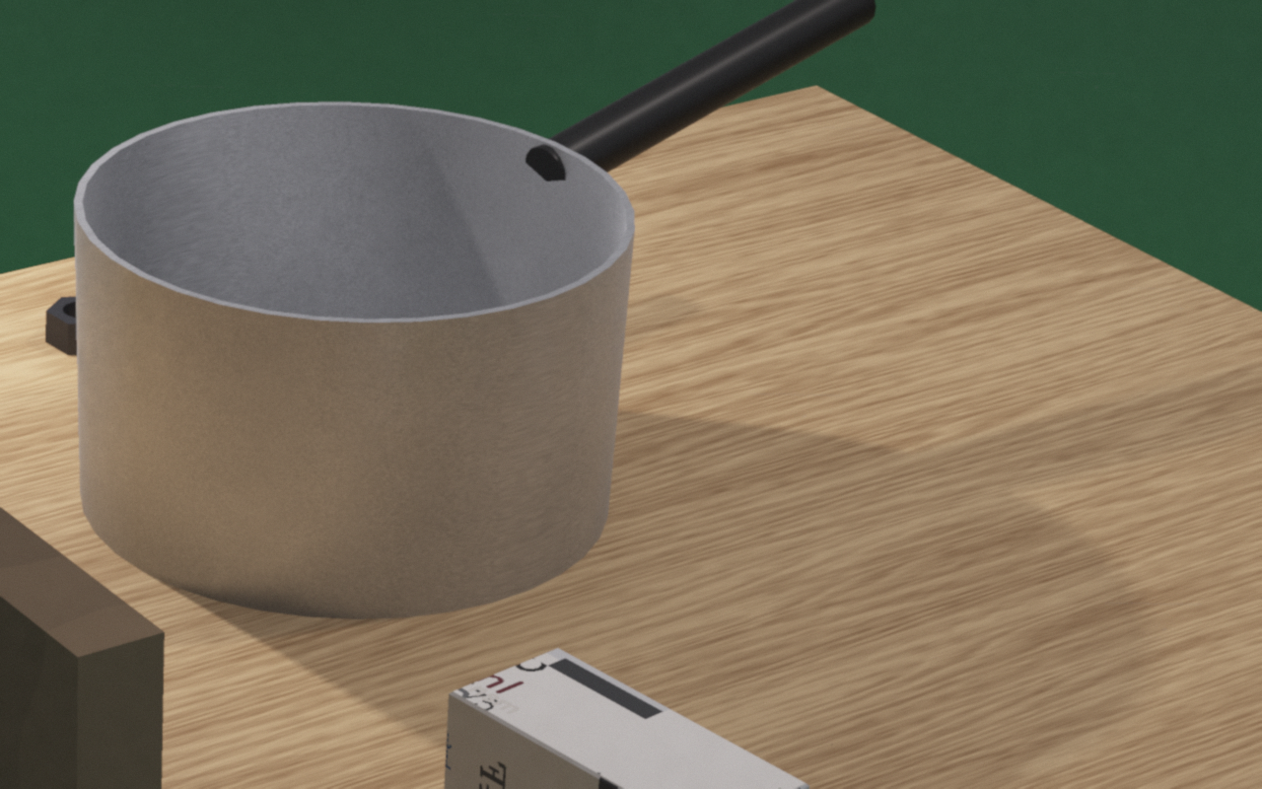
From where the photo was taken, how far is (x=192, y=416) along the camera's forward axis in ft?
5.106

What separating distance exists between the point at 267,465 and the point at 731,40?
29.4 cm

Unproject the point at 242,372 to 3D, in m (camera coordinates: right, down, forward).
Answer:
(-0.132, -0.008, 1.540)

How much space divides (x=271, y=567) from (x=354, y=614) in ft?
0.110

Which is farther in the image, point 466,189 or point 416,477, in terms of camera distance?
point 466,189

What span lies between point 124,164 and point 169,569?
0.528 ft

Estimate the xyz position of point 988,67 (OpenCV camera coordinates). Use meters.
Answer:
(0.326, -0.298, 4.126)

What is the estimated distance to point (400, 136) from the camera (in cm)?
170.6

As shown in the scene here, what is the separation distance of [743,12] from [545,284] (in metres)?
2.542

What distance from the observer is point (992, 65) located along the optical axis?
4131 mm

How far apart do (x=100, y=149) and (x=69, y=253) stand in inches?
8.73

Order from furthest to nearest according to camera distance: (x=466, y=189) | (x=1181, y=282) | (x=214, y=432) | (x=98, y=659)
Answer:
(x=1181, y=282) > (x=466, y=189) > (x=214, y=432) > (x=98, y=659)

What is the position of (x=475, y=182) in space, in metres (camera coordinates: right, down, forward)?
(-0.059, -0.080, 1.705)

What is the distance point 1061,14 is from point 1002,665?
2.742 m

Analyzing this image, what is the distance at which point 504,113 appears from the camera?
395.2cm

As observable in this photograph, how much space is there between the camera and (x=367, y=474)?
61.08 inches

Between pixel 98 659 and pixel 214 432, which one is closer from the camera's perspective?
pixel 98 659

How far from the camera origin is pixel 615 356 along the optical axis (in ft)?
5.287

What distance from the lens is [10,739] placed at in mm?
920

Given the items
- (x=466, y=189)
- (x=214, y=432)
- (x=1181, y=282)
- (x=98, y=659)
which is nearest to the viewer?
(x=98, y=659)

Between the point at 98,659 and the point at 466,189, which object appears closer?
the point at 98,659

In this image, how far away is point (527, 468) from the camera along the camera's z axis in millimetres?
1579

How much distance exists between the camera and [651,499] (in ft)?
5.495
